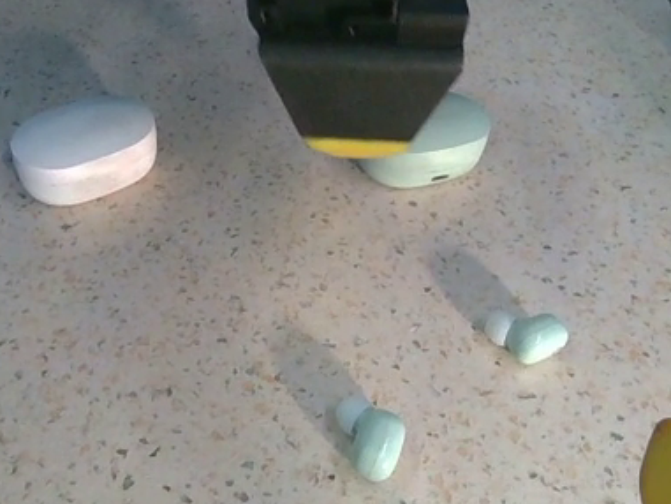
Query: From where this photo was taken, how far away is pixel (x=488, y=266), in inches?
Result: Somewhere near 10.9 inches.
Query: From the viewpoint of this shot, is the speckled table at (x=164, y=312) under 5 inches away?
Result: no
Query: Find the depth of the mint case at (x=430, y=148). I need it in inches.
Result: 11.2 inches, roughly.
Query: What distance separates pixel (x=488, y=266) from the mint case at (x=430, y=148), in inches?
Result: I'd say 2.1 inches.
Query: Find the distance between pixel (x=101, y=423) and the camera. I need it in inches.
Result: I'd estimate 8.5 inches.
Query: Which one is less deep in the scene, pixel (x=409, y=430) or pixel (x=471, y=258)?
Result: Pixel (x=409, y=430).
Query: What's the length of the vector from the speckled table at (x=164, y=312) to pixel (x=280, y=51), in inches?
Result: It comes to 4.2 inches.
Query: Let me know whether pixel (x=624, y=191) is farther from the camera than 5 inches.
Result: yes
